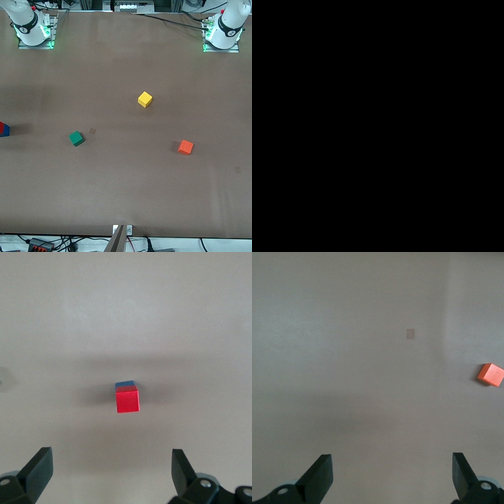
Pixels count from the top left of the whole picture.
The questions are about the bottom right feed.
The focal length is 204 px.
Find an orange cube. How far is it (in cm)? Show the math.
Pixel: (492, 374)
Opposite edges: (481, 369), (502, 380)
Span in pixels = √((502 - 481)² + (380 - 369)²) = 24 px
Physical span ≈ 6.3 cm
Depth = focal length × physical span / span in pixels = 204 × 6.3 / 24 = 53.6 cm
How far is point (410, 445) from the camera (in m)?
0.61
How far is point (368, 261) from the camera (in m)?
0.57
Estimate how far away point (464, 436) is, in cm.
60.7
